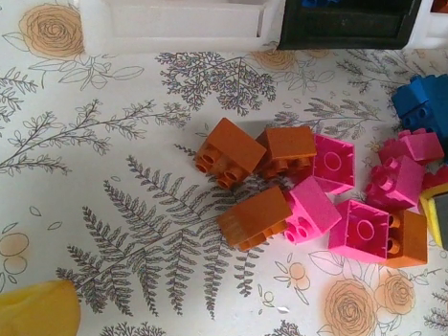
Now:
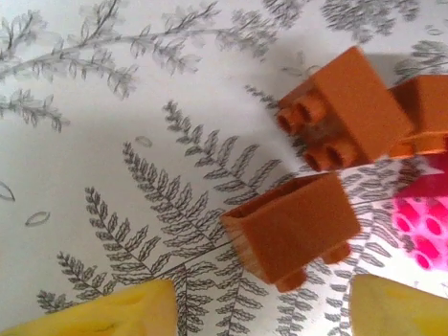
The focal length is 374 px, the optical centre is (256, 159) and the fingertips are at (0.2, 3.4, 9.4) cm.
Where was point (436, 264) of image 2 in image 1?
[295, 236]
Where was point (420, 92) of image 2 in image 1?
[267, 137]
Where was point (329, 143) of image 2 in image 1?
[226, 170]
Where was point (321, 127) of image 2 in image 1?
[220, 164]
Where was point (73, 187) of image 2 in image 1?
[75, 206]
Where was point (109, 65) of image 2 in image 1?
[93, 138]
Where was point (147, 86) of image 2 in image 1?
[116, 148]
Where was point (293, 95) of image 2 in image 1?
[201, 146]
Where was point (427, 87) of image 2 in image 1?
[270, 134]
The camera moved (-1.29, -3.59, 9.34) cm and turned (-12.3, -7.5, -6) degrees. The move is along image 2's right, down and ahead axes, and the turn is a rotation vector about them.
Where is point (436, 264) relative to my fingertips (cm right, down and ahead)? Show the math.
Match in image 1: (295, 236)
Lens distortion: small
With the camera's turn undone = (295, 236) rotated by (12.3, 7.5, 6) degrees = (340, 162)
Parallax in y = 162 − 264 = -102 px
Pixels from centre = 162 − 159 = 3 px
Depth = (focal length × move down − pixels from centre × move ahead) ÷ parallax = (374 × (-3.59) − 3 × 9.34) ÷ (-102) = (-1342.66 − 28.02) ÷ (-102) = -1370.68 ÷ (-102) = 13.4 cm
Right of the camera = (x − centre x) × depth ÷ focal length = (436 − 256) × 13.4 ÷ 374 = 6.4 cm
Down from the camera = (y − centre y) × depth ÷ focal length = (264 − 159) × 13.4 ÷ 374 = 3.8 cm
From the fingertips = (right, down, depth) − fingertips = (6.4, 3.8, 13.4) − (0.2, 3.4, 9.4) = (6.2, 0.4, 4.0) cm
Is that point where the fingertips would close? no
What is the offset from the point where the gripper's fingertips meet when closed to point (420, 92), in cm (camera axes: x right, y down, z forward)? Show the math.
Match in image 1: (267, 137)
Lens distortion: small
With the camera's turn undone = (267, 137) rotated by (12.3, 7.5, 6) degrees = (325, 57)
Parallax in x = 325 − 420 = -95 px
Pixels from centre = 325 − 256 = 69 px
Depth = (focal length × move right − pixels from centre × move ahead) ÷ parallax = (374 × (-1.29) − 69 × 9.34) ÷ (-95) = (-482.46 − 644.46) ÷ (-95) = -1126.92 ÷ (-95) = 11.9 cm
Right of the camera = (x − centre x) × depth ÷ focal length = (420 − 256) × 11.9 ÷ 374 = 5.2 cm
Down from the camera = (y − centre y) × depth ÷ focal length = (92 − 159) × 11.9 ÷ 374 = -2.1 cm
From the fingertips = (right, down, depth) − fingertips = (5.2, -2.1, 11.9) − (0.2, 3.4, 9.4) = (5.0, -5.5, 2.5) cm
Is that point where the fingertips would close? no
